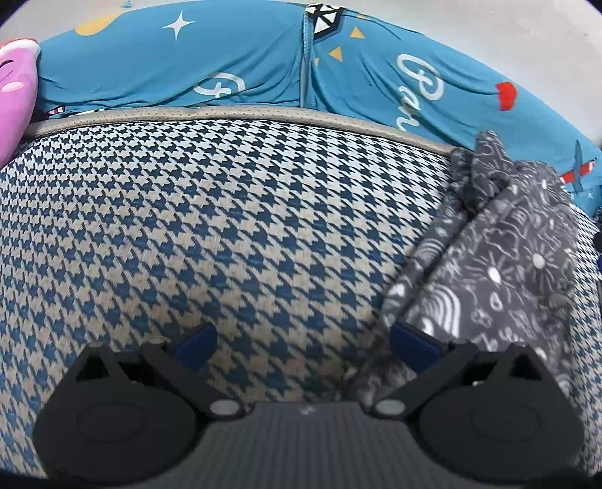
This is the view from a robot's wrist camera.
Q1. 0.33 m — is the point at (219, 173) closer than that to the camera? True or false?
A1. True.

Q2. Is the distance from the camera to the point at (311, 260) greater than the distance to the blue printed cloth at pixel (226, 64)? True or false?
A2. False.

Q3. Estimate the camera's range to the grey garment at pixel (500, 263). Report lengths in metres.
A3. 0.210 m.

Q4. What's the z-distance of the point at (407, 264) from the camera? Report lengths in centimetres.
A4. 22.0 cm.

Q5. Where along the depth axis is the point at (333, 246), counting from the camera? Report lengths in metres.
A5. 0.232 m.

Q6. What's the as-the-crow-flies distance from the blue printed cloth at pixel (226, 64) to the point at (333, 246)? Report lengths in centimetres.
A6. 29.5 cm.

